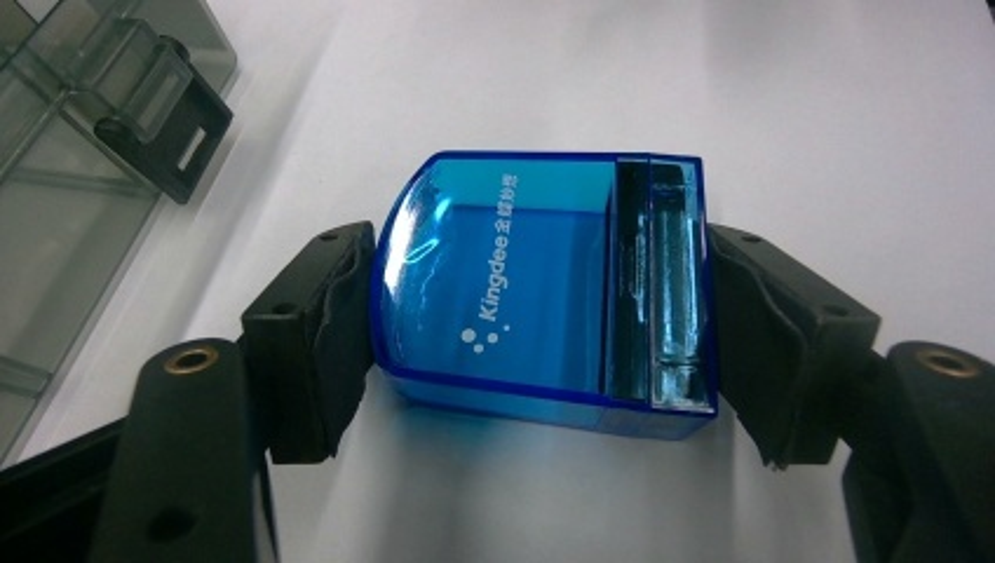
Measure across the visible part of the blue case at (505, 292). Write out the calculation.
Physical size ≈ 5.3 cm
Opposite edges: (374, 291), (710, 296)
Size in pixels = √((710 − 374)² + (296 − 291)²) = 336 px
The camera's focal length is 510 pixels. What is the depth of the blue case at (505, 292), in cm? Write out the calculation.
Depth = focal length × physical size ÷ size in pixels = 510 × 5.3 ÷ 336 = 8.0 cm
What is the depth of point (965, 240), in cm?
10.8
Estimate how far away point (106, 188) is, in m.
0.106
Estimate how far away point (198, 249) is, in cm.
11.7
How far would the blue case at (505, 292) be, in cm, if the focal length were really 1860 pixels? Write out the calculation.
Depth = focal length × physical size ÷ size in pixels = 1860 × 5.3 ÷ 336 = 29.3 cm
